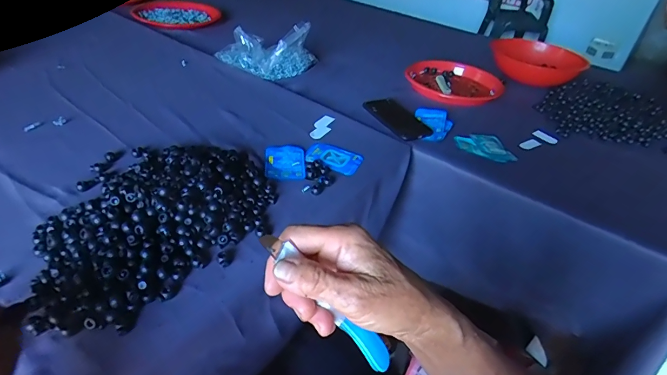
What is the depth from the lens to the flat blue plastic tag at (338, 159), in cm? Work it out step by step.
Opposite edges: (307, 149), (358, 167)
True size across the line of sight ≈ 9.4 cm
Size in pixels = √((358 − 307)² + (167 − 149)²) = 54 px
Focal length ≈ 390 px
Depth = focal length × true size ÷ size in pixels = 390 × 9.4 ÷ 54 = 67.9 cm
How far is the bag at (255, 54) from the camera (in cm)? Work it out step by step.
Opposite edges: (216, 58), (311, 52)
True size across the line of sight ≈ 22.8 cm
Size in pixels = √((311 − 216)² + (58 − 52)²) = 95 px
Depth = focal length × true size ÷ size in pixels = 390 × 22.8 ÷ 95 = 93.6 cm
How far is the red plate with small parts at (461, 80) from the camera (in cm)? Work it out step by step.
Opposite edges: (404, 74), (504, 91)
True size across the line of sight ≈ 25.0 cm
Size in pixels = √((504 − 404)² + (91 − 74)²) = 101 px
Depth = focal length × true size ÷ size in pixels = 390 × 25.0 ÷ 101 = 96.5 cm
